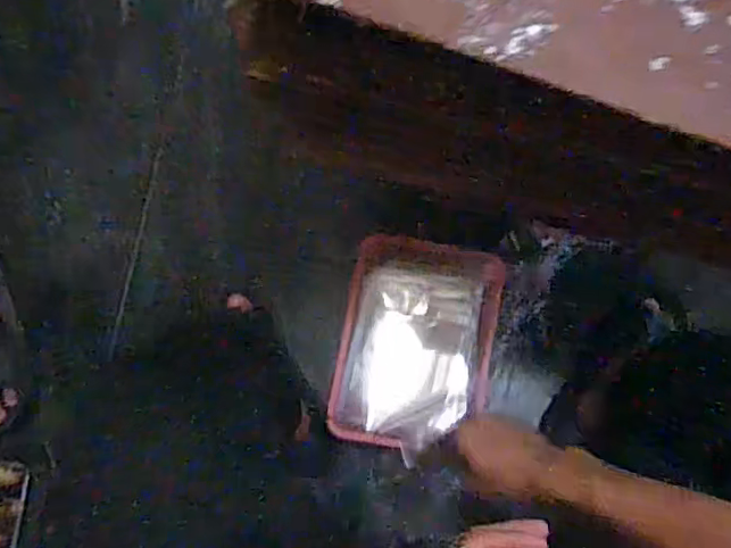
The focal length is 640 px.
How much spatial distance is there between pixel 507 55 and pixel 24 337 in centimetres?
87.0

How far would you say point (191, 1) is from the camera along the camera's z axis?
43.38 inches

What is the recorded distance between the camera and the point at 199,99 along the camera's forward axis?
1035 mm

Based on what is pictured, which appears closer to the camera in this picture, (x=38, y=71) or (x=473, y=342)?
(x=473, y=342)

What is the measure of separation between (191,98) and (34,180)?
38.0 centimetres

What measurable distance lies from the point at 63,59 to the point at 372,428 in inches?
35.23

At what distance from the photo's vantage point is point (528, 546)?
0.379m

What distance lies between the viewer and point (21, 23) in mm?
1206

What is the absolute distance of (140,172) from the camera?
3.328 ft

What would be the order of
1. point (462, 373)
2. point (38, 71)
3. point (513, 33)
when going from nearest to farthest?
point (513, 33)
point (462, 373)
point (38, 71)

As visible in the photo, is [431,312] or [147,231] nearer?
[431,312]

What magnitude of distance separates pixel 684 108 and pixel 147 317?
0.830 metres

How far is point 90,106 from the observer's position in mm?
1271

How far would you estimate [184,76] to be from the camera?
1044 mm

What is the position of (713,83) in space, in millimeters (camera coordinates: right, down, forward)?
(189, -101, 344)

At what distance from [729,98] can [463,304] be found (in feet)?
1.775

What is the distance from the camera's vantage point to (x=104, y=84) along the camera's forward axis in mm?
1273

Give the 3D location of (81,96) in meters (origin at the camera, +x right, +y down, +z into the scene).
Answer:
(-0.515, -0.317, 1.266)

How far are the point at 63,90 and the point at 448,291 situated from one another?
83.9 cm

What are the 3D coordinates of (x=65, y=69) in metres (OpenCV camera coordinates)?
(-0.531, -0.356, 1.244)

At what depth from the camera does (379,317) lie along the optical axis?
2.811 ft

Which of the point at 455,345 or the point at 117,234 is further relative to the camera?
the point at 117,234

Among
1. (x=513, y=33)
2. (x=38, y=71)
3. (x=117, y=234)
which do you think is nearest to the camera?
(x=513, y=33)
